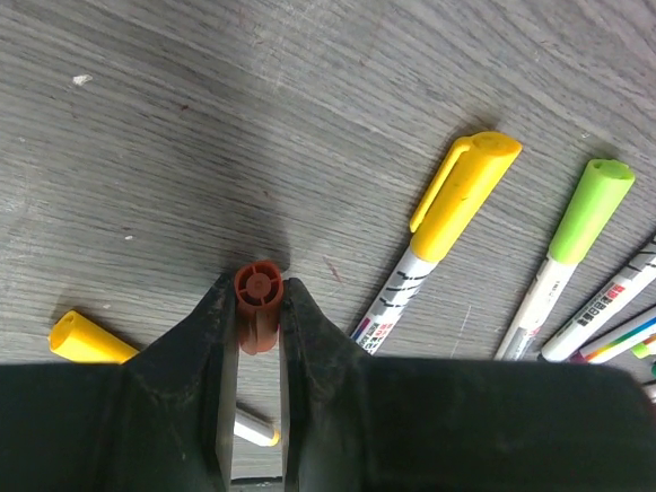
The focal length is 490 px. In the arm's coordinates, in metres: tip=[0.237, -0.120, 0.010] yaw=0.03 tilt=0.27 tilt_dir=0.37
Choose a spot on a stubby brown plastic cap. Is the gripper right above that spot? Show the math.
Stubby brown plastic cap: pixel (257, 284)
Going straight down, the gripper lands at: (254, 282)
Error right in the picture ~ -0.002 m
Error up in the picture ~ 0.012 m
Picture right, in the arm's axes = (cos(yaw), sin(yaw)) = (cos(0.03), sin(0.03)) = (1.000, 0.030)
Picture up, in the arm's axes = (-sin(yaw), cos(yaw)) = (-0.030, 1.000)
Move = error right * picture right + error up * picture up = -0.002 * (1.000, 0.030) + 0.012 * (-0.030, 1.000) = (-0.002, 0.012) m
New position = tip + move = (0.237, -0.120) + (-0.002, 0.012) = (0.235, -0.108) m
Length of the move = sqrt((-0.002)**2 + 0.012**2) = 0.012 m
Lined up (within 0.02 m)? 0.012 < 0.02, so yes
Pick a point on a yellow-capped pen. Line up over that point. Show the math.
Yellow-capped pen: pixel (462, 193)
Going straight down, the gripper lands at: (254, 282)
Error right in the picture ~ 0.053 m
Error up in the picture ~ 0.033 m
Picture right, in the arm's axes = (cos(yaw), sin(yaw)) = (cos(0.03), sin(0.03)) = (1.000, 0.030)
Picture up, in the arm's axes = (-sin(yaw), cos(yaw)) = (-0.030, 1.000)
Move = error right * picture right + error up * picture up = 0.053 * (1.000, 0.030) + 0.033 * (-0.030, 1.000) = (0.052, 0.035) m
New position = tip + move = (0.237, -0.120) + (0.052, 0.035) = (0.289, -0.085) m
Length of the move = sqrt(0.052**2 + 0.035**2) = 0.063 m
Lined up to begin with (within 0.02 m)? 0.063 >= 0.02, so no
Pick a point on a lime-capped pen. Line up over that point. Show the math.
Lime-capped pen: pixel (588, 210)
Going straight down, the gripper lands at: (254, 282)
Error right in the picture ~ 0.103 m
Error up in the picture ~ 0.016 m
Picture right, in the arm's axes = (cos(yaw), sin(yaw)) = (cos(0.03), sin(0.03)) = (1.000, 0.030)
Picture up, in the arm's axes = (-sin(yaw), cos(yaw)) = (-0.030, 1.000)
Move = error right * picture right + error up * picture up = 0.103 * (1.000, 0.030) + 0.016 * (-0.030, 1.000) = (0.103, 0.019) m
New position = tip + move = (0.237, -0.120) + (0.103, 0.019) = (0.340, -0.101) m
Length of the move = sqrt(0.103**2 + 0.019**2) = 0.105 m
Lined up to begin with (within 0.02 m)? 0.105 >= 0.02, so no
